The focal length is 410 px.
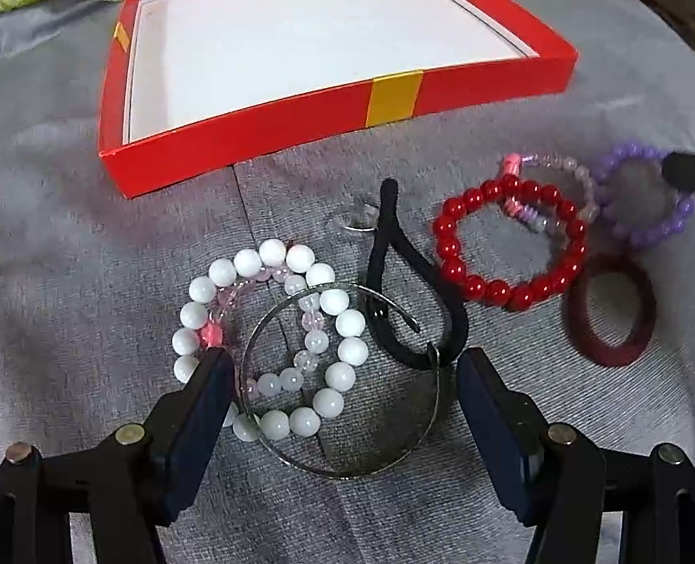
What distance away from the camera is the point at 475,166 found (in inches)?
6.81

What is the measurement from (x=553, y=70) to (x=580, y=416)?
18.7 cm

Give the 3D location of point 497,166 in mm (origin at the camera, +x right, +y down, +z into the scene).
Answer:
(70, -53, 174)

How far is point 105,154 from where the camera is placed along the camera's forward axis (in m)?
0.140

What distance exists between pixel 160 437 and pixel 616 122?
27.8 centimetres

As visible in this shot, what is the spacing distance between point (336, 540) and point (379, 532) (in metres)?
0.013

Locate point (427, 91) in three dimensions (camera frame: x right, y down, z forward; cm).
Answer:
(3.9, -9.0, 17.5)

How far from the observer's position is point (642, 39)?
29.7 cm

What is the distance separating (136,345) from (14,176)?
149mm

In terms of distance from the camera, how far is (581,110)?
202 mm

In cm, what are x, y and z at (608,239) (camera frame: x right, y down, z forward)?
(12.0, -1.7, 15.7)

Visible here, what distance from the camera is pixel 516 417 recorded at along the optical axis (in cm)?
8.3

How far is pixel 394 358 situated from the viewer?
133 mm

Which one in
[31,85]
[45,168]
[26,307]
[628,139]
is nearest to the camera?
[26,307]

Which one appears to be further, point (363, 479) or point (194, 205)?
point (194, 205)

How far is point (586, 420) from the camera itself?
123 mm

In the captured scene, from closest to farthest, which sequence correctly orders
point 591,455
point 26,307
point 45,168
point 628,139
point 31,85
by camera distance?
point 591,455 < point 26,307 < point 45,168 < point 628,139 < point 31,85

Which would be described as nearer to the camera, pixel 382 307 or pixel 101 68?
pixel 382 307

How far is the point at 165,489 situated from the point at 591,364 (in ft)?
0.469

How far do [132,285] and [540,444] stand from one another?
143 millimetres

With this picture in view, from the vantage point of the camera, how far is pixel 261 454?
11.8 cm

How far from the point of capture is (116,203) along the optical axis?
16.0cm

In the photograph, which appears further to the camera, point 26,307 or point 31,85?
point 31,85
